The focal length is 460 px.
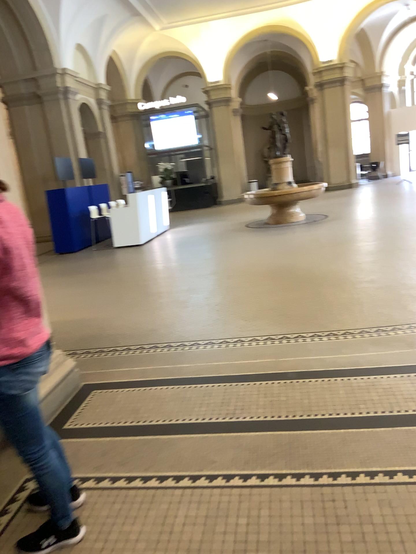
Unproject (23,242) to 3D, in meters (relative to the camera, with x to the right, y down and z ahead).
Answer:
(-0.64, -0.11, 1.61)

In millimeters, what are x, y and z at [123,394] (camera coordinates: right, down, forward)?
(-582, 809, 3146)

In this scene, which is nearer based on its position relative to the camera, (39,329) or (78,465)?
(39,329)

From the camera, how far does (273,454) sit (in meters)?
2.25

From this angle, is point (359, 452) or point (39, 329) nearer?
point (39, 329)

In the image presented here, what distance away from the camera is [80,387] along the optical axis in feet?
10.9

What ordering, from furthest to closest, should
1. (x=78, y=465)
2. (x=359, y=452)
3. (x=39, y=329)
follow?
(x=78, y=465) → (x=359, y=452) → (x=39, y=329)

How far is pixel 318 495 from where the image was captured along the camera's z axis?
1945 millimetres

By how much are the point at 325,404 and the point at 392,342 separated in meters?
1.02

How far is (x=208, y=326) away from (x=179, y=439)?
185cm

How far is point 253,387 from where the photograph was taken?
9.88 feet

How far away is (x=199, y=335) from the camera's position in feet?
13.5

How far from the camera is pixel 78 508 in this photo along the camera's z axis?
209cm

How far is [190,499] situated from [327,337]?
198 cm

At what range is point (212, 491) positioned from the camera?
81.5 inches

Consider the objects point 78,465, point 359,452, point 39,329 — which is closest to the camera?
point 39,329

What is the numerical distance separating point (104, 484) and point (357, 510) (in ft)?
3.81

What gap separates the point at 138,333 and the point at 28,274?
9.10ft

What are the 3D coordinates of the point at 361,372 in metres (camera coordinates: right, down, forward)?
(1.00, 0.63, 3.01)

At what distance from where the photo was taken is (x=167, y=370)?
347cm

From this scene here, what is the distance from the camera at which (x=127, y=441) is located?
8.38 feet

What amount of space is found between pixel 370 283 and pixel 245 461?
305 cm
